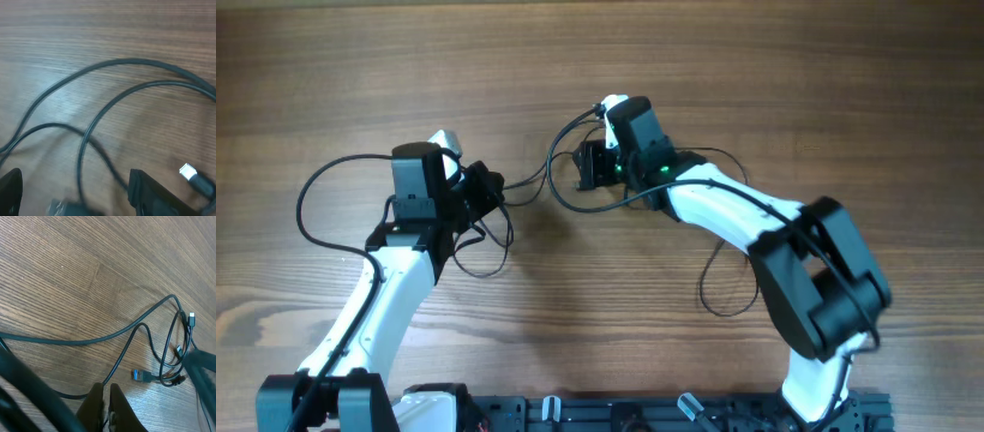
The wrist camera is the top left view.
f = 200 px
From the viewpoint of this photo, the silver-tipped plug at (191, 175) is 5.1 in away.
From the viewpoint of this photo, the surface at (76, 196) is 5.9 in away.
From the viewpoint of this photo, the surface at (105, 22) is 7.0 in away.
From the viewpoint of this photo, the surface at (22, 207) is 6.3 in away.
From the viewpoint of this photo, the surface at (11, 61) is 7.9 in away.
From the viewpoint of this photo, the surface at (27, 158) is 6.7 in away.
